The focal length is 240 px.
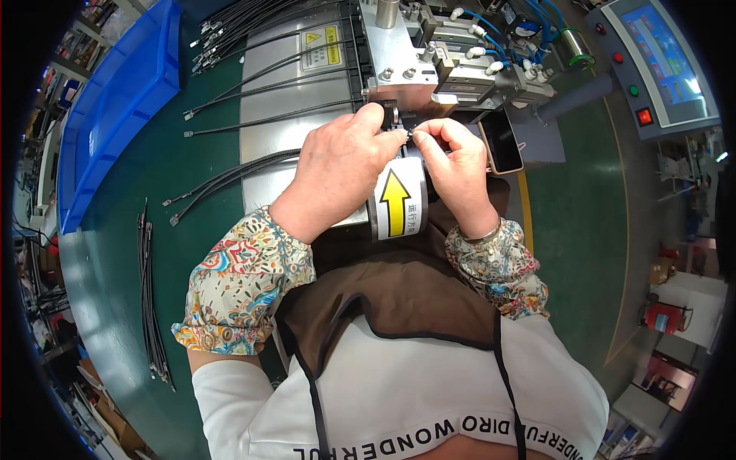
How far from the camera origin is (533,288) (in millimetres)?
261

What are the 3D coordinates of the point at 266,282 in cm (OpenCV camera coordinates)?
(-10.2, 5.5, 20.2)

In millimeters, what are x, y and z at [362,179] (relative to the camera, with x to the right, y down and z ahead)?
(-10, -36, 186)

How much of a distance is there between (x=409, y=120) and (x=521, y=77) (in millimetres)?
184

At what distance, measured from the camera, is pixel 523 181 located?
1.149 m

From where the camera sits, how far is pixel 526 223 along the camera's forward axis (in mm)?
1163

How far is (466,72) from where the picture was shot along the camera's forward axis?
22.6 cm

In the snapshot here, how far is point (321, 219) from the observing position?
197 millimetres

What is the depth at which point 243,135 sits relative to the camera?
0.249 metres

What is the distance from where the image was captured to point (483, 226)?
23.6 cm

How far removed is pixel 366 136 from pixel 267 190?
145 millimetres

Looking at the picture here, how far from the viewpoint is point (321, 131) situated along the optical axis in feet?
0.601

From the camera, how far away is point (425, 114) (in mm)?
256

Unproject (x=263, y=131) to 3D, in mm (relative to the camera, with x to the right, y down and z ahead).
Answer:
(-137, -114, 251)

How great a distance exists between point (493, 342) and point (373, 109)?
0.775ft

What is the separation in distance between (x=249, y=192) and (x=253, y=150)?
5.2 cm

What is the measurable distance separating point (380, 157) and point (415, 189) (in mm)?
74

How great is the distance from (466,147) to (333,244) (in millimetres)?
370
